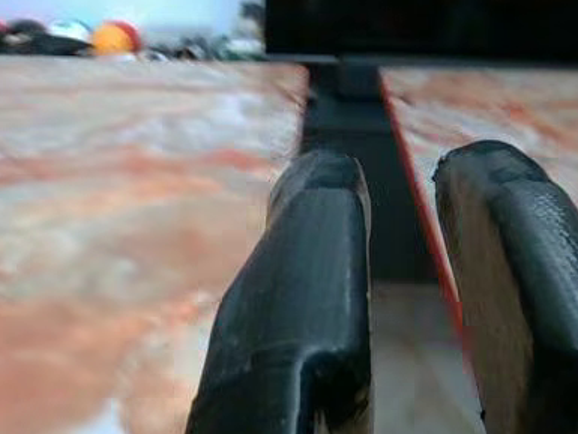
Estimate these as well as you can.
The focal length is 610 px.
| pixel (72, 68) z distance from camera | 0.891 m. |
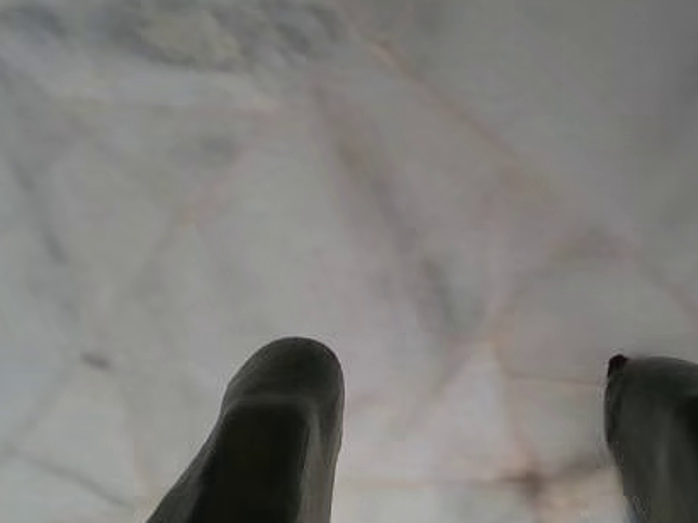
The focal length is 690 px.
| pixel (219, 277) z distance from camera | 0.718 m. |
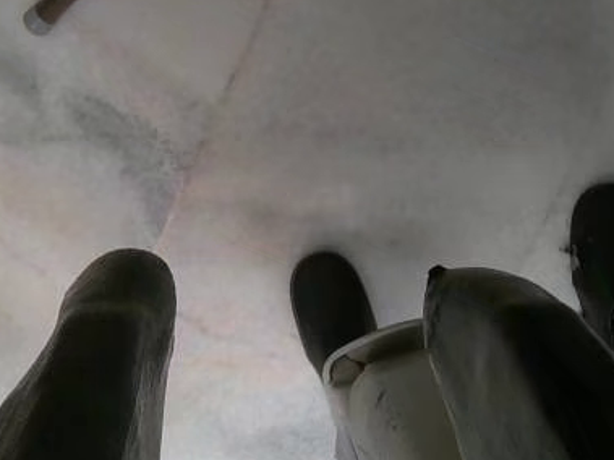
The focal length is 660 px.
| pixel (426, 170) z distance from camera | 0.647 m. |
